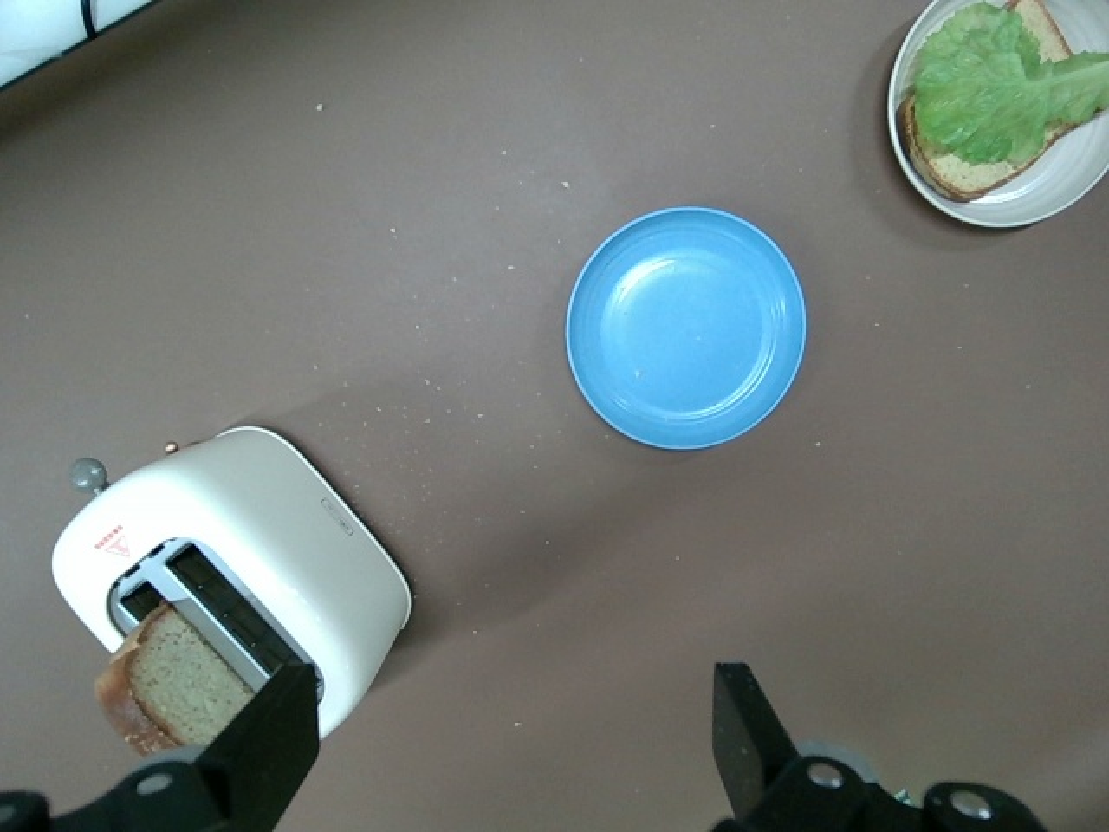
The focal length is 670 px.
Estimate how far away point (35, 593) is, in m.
0.60
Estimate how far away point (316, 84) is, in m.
0.53
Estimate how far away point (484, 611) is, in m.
0.61
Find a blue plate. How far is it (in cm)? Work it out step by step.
Location: (687, 304)
Opposite edges: (686, 207), (686, 448)
Span in the image = 448 − 207 = 241 px
Actual span ≈ 19.7 cm
Distance = focal length × actual span / span in the image = 670 × 19.7 / 241 = 54.8 cm
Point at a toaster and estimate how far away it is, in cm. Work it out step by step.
Location: (229, 529)
Opposite edges: (133, 472), (349, 713)
Span in the image = √((349 − 133)² + (713 − 472)²) = 324 px
Actual span ≈ 21.6 cm
Distance = focal length × actual span / span in the image = 670 × 21.6 / 324 = 44.7 cm
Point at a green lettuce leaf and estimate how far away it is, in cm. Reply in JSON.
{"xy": [992, 99], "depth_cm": 51.4}
